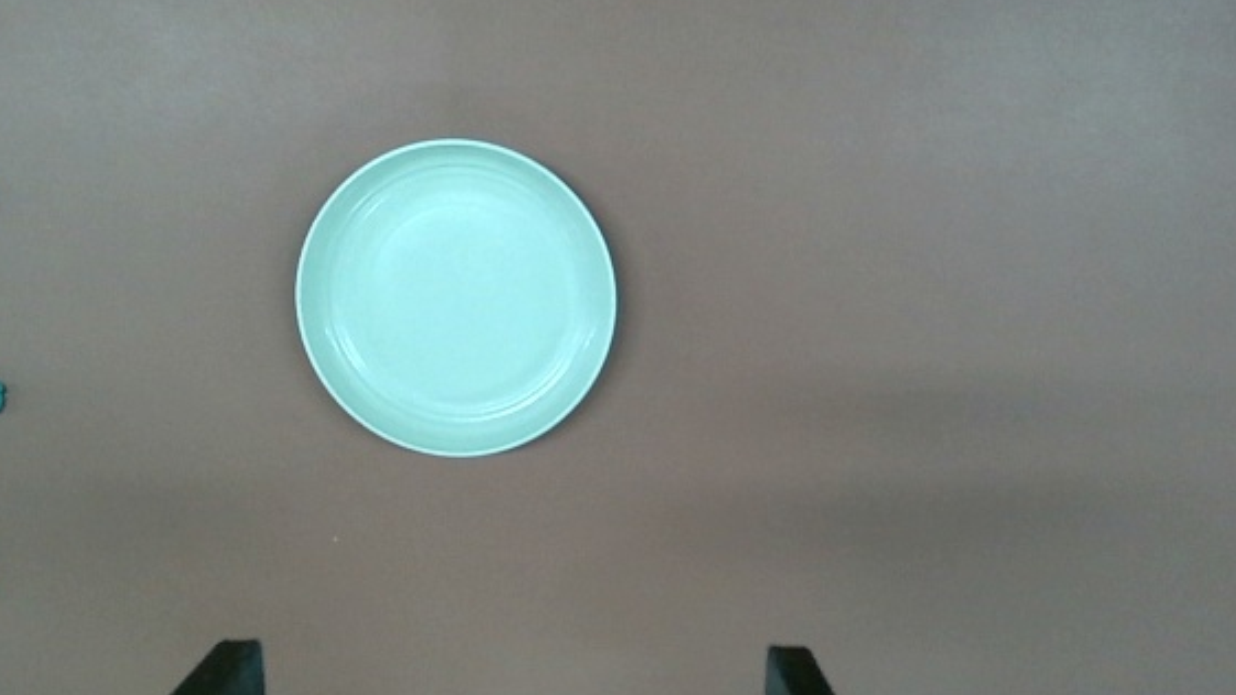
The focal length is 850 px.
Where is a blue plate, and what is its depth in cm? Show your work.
Location: (454, 280)
Edge pixels: (298, 299), (614, 299)
Size in pixels = 614 - 298 = 316 px
True size ≈ 19.7 cm
Depth = focal length * true size / size in pixels = 850 * 19.7 / 316 = 53.0 cm
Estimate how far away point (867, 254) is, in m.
0.550
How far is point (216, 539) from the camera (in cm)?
58.8
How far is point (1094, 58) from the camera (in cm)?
52.6
